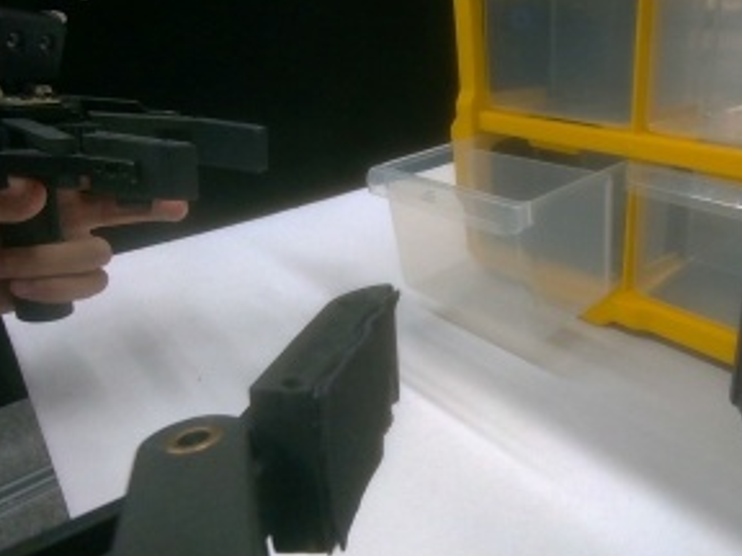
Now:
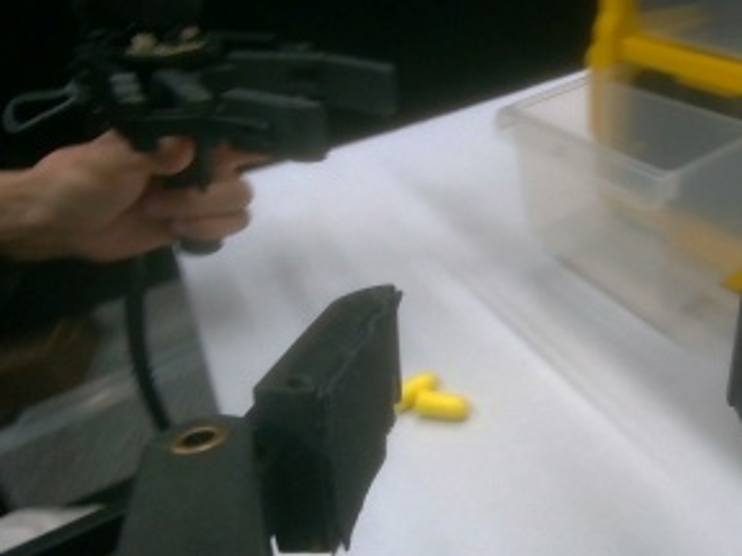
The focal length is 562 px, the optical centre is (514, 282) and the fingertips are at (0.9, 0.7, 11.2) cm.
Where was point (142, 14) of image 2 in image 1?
out of view
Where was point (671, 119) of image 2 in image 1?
[527, 174]
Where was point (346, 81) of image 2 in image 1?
[217, 141]
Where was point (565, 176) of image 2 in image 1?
[436, 225]
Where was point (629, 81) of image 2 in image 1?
[489, 147]
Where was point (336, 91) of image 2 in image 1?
[207, 150]
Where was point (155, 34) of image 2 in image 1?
[3, 88]
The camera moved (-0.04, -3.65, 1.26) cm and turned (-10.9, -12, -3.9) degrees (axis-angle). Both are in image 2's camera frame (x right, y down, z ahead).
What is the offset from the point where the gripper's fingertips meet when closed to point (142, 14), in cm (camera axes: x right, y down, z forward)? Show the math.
Match in image 1: out of view, so can't triangulate
Estimated depth ≈ 25.1 cm
Right of the camera ≈ -16.8 cm
Down from the camera ≈ -12.2 cm
Offset = (right, down, depth) − fingertips = (-16.8, -12.2, 25.1) − (0.9, 0.7, 11.2) = (-17.7, -12.9, 13.9) cm
Is that point where the fingertips would close? no
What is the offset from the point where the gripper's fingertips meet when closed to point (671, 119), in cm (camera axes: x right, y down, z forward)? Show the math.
Match in image 1: (527, 174)
Lens distortion: small
Without the rotation = (527, 174) rotated by (10.9, 12, 3.9) degrees = (664, 58)
Disparity in y = 58 − 119 = -61 px
Pixels from centre = 58 − 282 = -224 px
Depth = (focal length × move down − pixels from centre × move ahead) / disparity = (562 × (-3.65) − (-224) × 1.26) / (-61) = (-2051.3 − (-282.24)) / (-61) = -1769.06 / (-61) = 29.0 cm
Right of the camera = (x − centre x) × depth / focal length = (671 − 514) × 29.0 / 562 = 8.1 cm
Down from the camera = (y − centre y) × depth / focal length = (119 − 282) × 29.0 / 562 = -8.4 cm
Offset = (right, down, depth) − fingertips = (8.1, -8.4, 29.0) − (0.9, 0.7, 11.2) = (7.2, -9.1, 17.8) cm
Is that point where the fingertips would close? no
